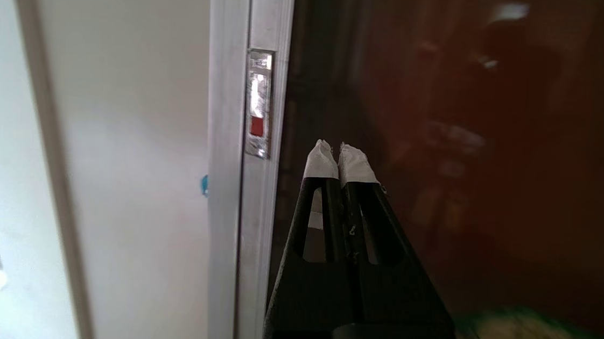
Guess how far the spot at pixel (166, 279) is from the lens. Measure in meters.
0.770

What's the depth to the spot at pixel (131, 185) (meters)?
0.714

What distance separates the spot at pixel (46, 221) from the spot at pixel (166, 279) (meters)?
0.384

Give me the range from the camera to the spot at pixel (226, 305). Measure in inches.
14.5

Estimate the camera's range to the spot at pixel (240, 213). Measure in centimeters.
30.7

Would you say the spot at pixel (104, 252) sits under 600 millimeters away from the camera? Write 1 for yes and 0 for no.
0

